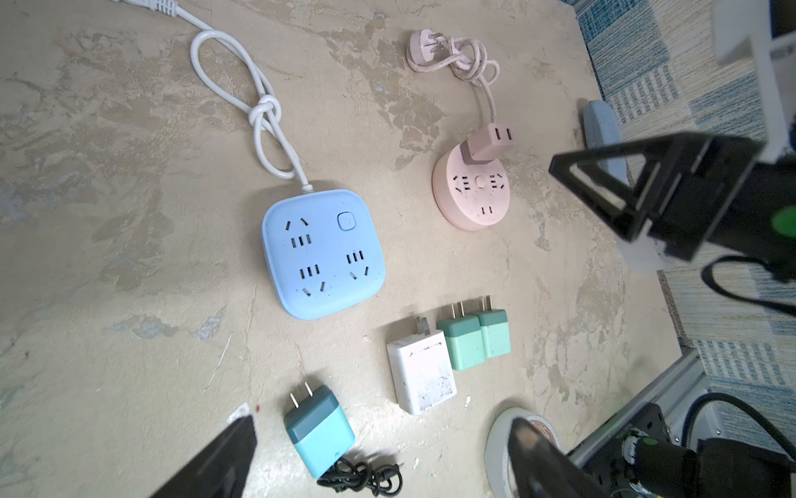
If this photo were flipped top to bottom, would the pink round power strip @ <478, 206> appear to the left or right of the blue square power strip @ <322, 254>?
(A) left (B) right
B
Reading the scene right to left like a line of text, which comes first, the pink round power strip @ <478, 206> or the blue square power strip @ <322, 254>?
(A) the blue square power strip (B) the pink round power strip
B
